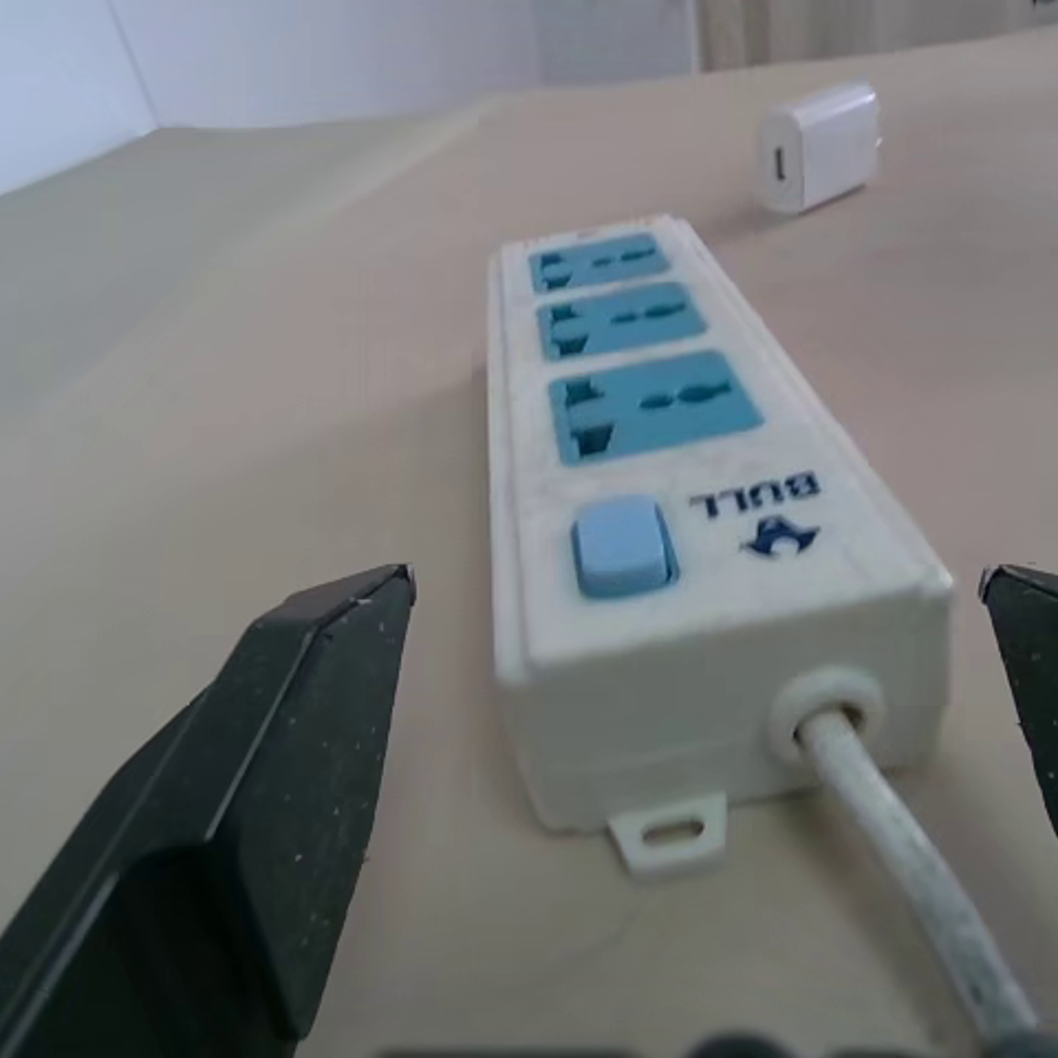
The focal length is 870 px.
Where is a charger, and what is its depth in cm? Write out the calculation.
Pixel: (821, 142)
Endpoints: (759, 170), (877, 128)
Apparent span = √((877 − 759)² + (170 − 128)²) = 125 px
Actual span ≈ 4.6 cm
Distance = focal length × actual span ÷ apparent span = 870 × 4.6 ÷ 125 = 32.0 cm
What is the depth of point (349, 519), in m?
0.200
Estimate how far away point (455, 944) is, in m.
0.108
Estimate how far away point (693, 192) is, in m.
0.376
